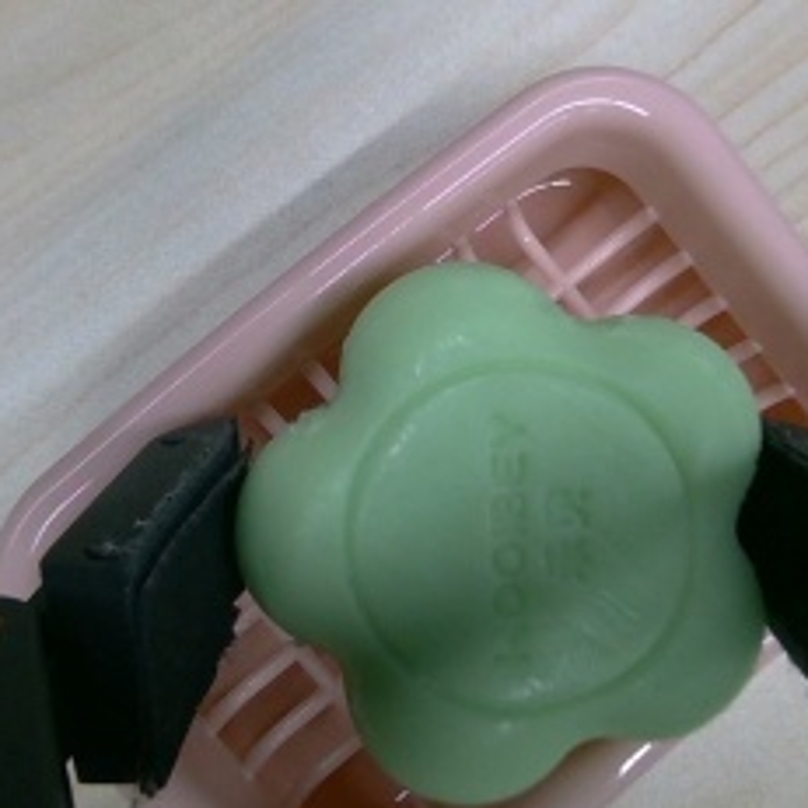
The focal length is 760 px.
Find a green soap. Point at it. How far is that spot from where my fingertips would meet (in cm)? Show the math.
Where the fingertips would meet: at (492, 463), depth ≈ 11.2 cm
Green soap: at (487, 512), depth ≈ 7.6 cm
Ahead = object depth - fingertip depth = 7.6 - 11.2 = -3.6 cm
Right of the fingertips ≈ -0.4 cm
Down from the fingertips ≈ 0.3 cm
Total distance = √(ahead² + right² + down²) = √((-3.6)² + (-0.4)² + 0.3²) = 3.6 cm
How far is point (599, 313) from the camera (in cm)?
12.7
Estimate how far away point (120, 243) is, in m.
0.13
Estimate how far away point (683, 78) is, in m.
0.14
